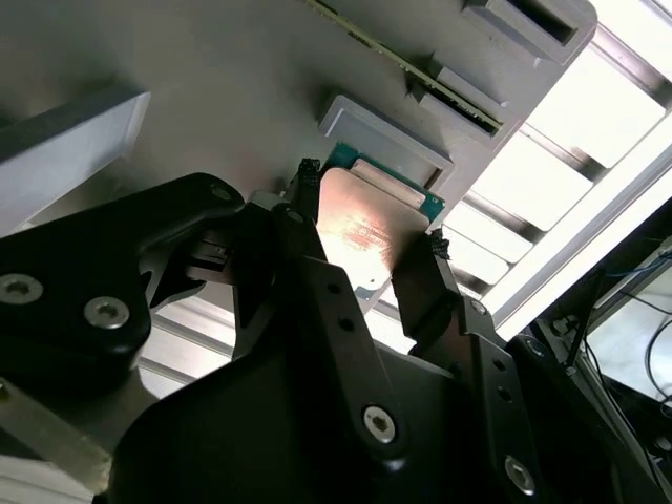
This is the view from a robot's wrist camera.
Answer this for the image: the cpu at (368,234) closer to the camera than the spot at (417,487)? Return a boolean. False
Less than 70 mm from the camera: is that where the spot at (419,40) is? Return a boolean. False
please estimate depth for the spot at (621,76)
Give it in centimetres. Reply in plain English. Along the camera's viewing axis, the spot at (621,76) is 17.1 cm out.
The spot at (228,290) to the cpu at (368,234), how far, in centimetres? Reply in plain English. The distance separating the spot at (228,290) and the cpu at (368,234) is roughly 10.9 cm.
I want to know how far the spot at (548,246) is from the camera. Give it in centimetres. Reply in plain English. From where the picture was taken, the spot at (548,246) is about 21.6 cm away.
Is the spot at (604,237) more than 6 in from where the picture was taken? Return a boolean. True
